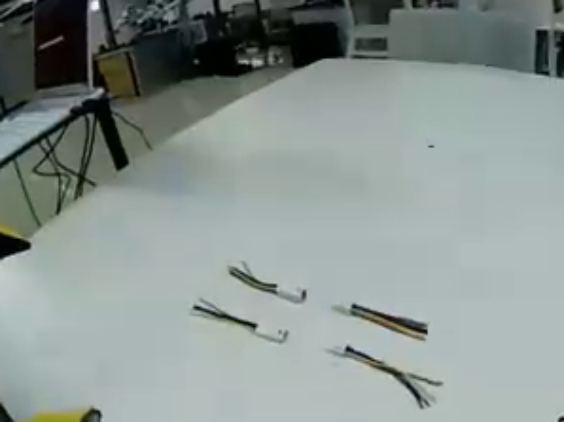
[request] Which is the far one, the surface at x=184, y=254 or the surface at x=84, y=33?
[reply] The surface at x=84, y=33
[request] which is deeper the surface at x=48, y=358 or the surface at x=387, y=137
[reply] The surface at x=387, y=137
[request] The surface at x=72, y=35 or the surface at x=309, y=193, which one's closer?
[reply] The surface at x=309, y=193
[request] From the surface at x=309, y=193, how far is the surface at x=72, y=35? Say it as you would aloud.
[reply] Fifty-three centimetres
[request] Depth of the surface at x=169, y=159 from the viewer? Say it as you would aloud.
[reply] Seventy centimetres
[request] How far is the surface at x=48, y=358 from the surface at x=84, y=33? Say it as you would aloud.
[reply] Fifty-three centimetres
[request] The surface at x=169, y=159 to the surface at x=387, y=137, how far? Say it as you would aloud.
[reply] Thirty-eight centimetres
